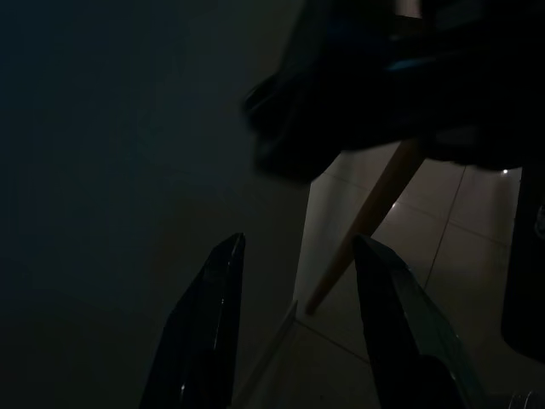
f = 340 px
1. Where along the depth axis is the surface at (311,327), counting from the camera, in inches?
35.3
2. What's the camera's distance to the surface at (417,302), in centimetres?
7.6
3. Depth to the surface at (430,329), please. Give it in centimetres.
6.9
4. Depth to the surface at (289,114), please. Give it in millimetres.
88
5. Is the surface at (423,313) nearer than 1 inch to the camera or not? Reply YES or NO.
NO
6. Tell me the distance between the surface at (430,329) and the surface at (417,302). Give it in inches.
0.3
